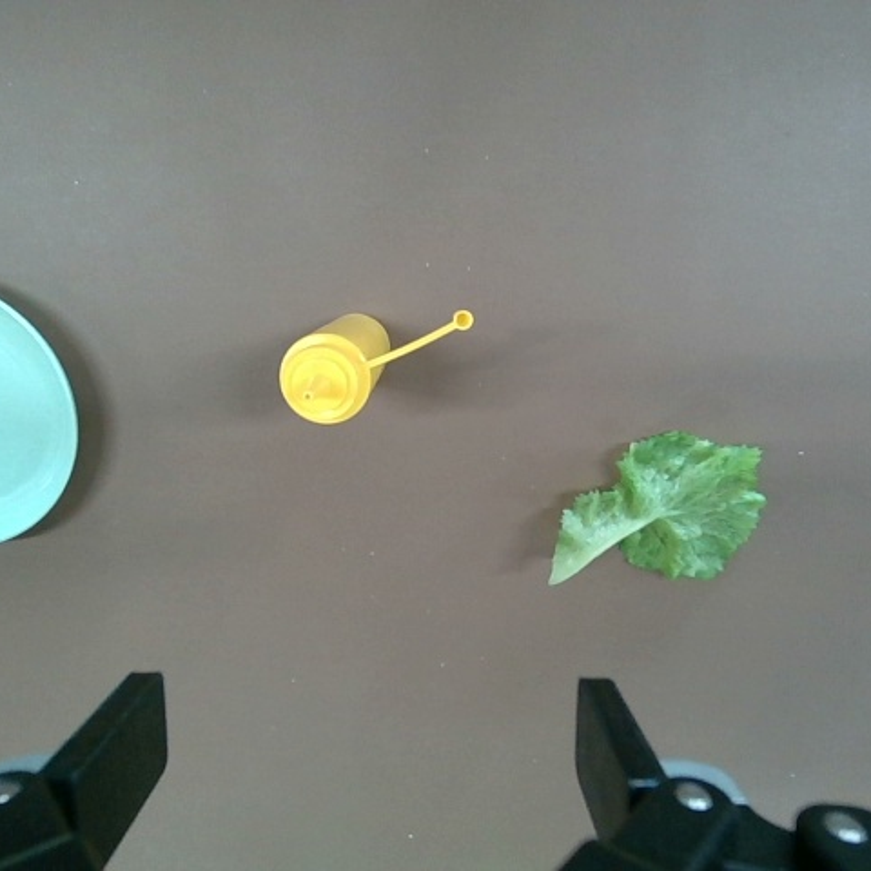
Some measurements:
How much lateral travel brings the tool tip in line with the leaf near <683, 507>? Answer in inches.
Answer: 7.9 to the right
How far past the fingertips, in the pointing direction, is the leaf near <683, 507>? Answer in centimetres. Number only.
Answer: 33.5
